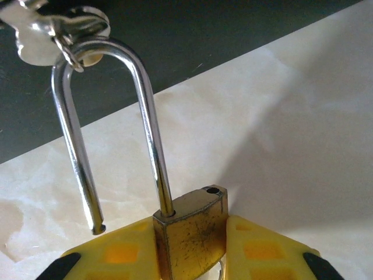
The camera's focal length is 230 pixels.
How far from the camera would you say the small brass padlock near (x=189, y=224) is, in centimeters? ~7.7 cm
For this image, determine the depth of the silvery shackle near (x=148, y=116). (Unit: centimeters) ~7.1 cm
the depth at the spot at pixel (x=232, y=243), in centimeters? ~6.9 cm
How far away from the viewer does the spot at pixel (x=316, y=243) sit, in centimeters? ~9.1 cm
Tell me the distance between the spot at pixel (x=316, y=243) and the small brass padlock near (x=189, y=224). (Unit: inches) ~2.1 in
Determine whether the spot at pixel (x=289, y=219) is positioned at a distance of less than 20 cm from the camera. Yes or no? Yes
